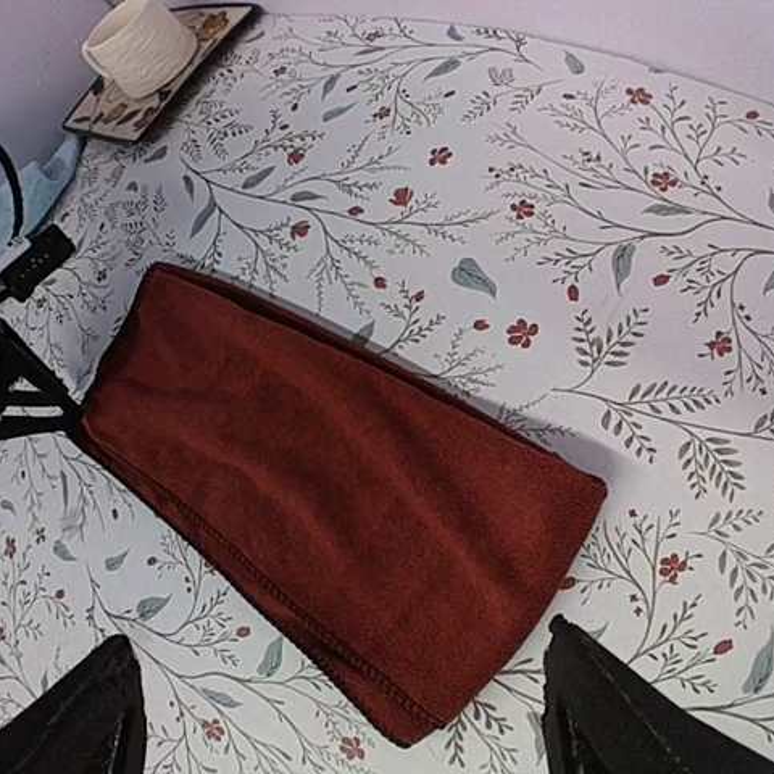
- Check this for me: is the red towel at (x=403, y=536) wider than 200 mm? Write 1 for yes and 0 for no.
- 0
- Horizontal direction for moving the light blue cloth at (x=45, y=181) to the red towel at (x=403, y=536)? (left/right)
- Right
- To place the red towel at (x=403, y=536) at the light blue cloth at (x=45, y=181), would a person move it down or up in the picture?
- Up
